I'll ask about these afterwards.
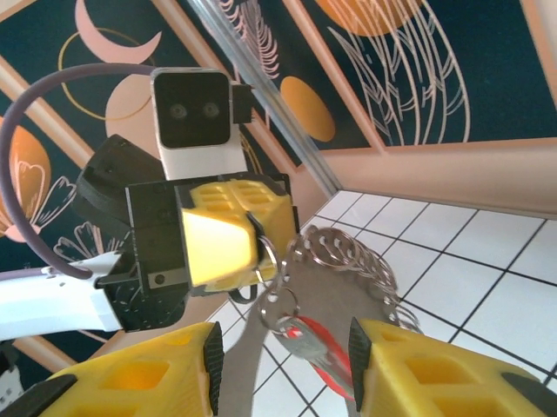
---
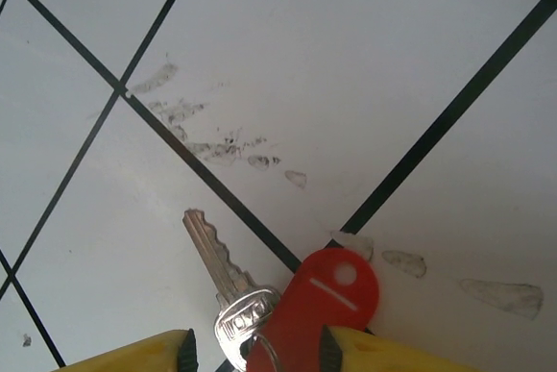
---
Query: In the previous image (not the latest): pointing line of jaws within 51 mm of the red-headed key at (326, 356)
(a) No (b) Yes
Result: (b) Yes
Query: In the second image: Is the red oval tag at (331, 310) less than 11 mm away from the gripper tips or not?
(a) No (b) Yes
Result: (a) No
